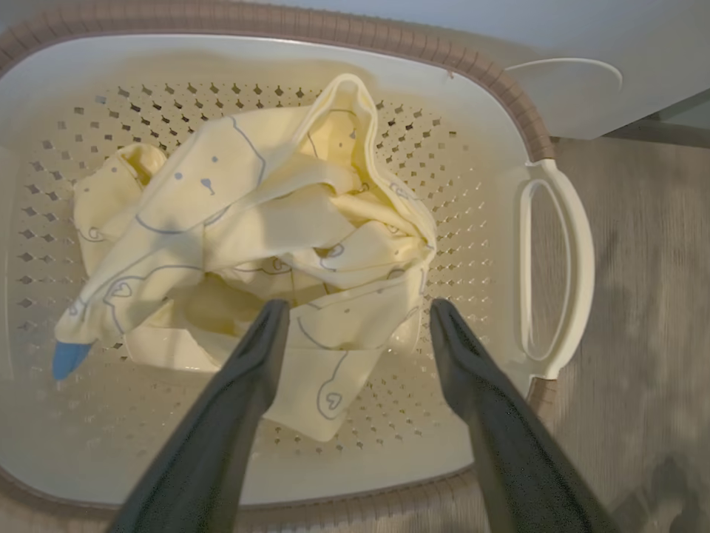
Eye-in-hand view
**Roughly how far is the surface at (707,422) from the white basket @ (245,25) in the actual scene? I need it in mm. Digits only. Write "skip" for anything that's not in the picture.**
614

